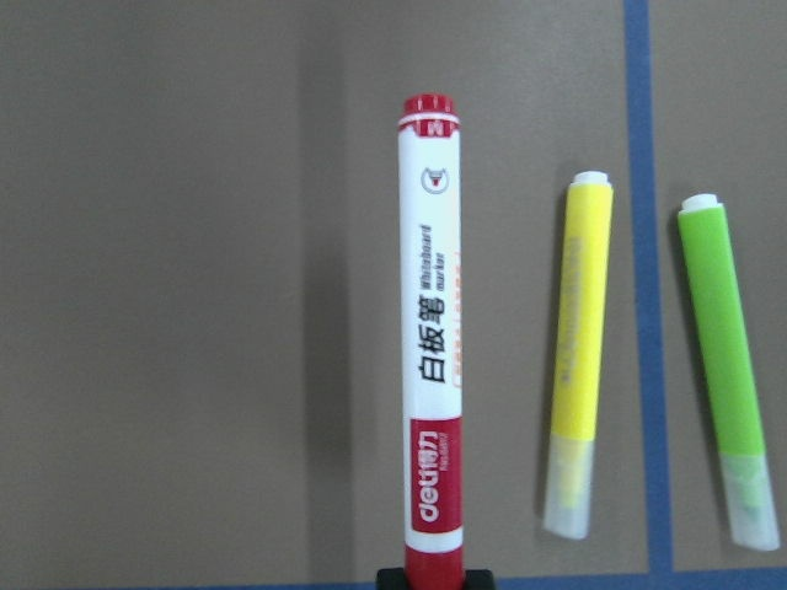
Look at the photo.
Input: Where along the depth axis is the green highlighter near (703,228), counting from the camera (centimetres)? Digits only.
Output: 20.5
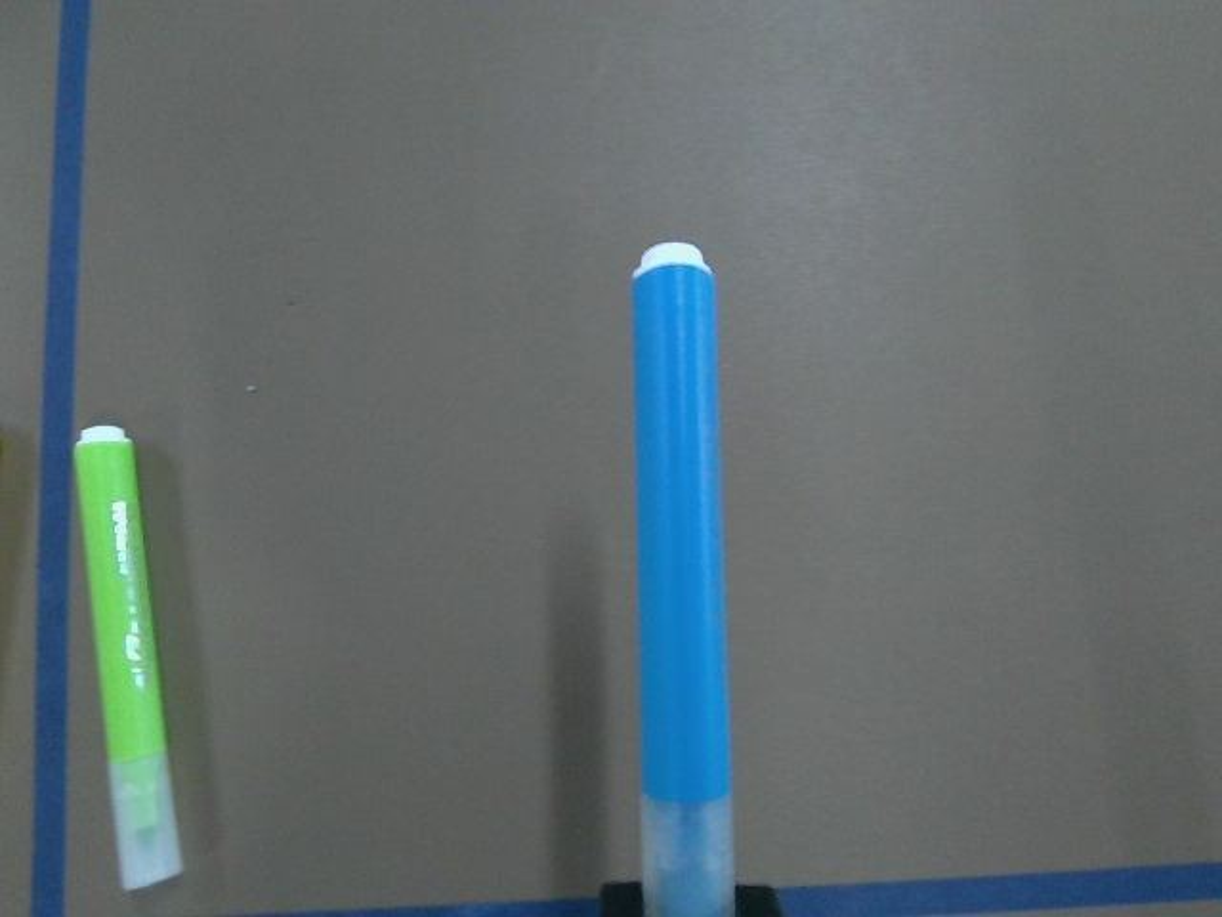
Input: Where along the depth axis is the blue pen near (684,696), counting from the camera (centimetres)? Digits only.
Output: 14.1
